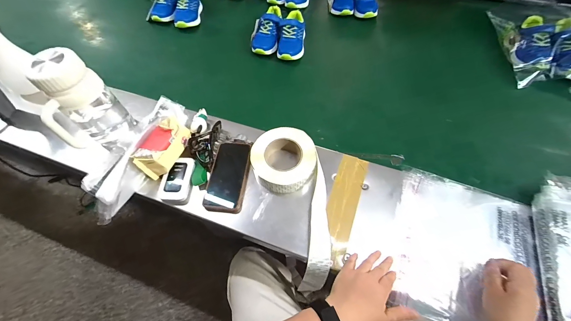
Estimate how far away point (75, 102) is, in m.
0.496
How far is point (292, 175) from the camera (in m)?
0.531
